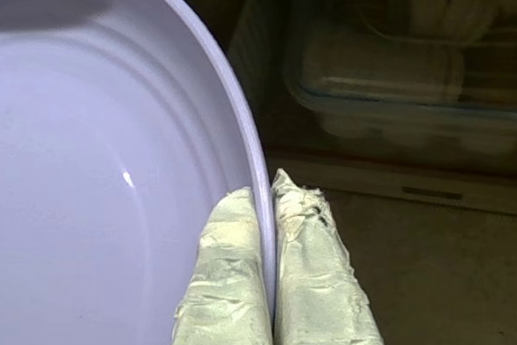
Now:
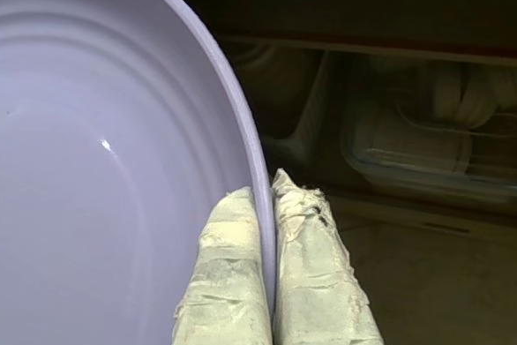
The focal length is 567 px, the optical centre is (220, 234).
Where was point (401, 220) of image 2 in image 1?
[375, 187]
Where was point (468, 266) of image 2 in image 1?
[460, 244]
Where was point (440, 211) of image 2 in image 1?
[424, 171]
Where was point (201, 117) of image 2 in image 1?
moved
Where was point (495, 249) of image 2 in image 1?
[494, 222]
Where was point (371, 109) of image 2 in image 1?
[325, 25]
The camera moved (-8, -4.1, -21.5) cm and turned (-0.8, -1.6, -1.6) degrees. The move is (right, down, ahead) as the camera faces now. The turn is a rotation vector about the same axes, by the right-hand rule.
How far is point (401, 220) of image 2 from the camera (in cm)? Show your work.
In image 1: (375, 187)
Lens distortion: small
Without the rotation = (375, 187) rotated by (0.8, 1.6, 1.6) degrees = (394, 183)
Disparity in y = 183 − 220 = -37 px
Pixels from centre = 183 − 234 = -51 px
Depth = (focal length × move down − pixels from centre × move ahead) ÷ disparity = (567 × (-4.1) − (-51) × (-21.5)) ÷ (-37) = (-2324.7 − 1096.5) ÷ (-37) = -3421.2 ÷ (-37) = 92.5 cm
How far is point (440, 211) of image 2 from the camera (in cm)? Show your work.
In image 1: (424, 171)
Lens distortion: small
Without the rotation = (424, 171) rotated by (0.8, 1.6, 1.6) degrees = (444, 168)
Disparity in y = 168 − 211 = -43 px
Pixels from centre = 168 − 234 = -66 px
Depth = (focal length × move down − pixels from centre × move ahead) ÷ disparity = (567 × (-4.1) − (-66) × (-21.5)) ÷ (-43) = (-2324.7 − 1419) ÷ (-43) = -3743.7 ÷ (-43) = 87.1 cm
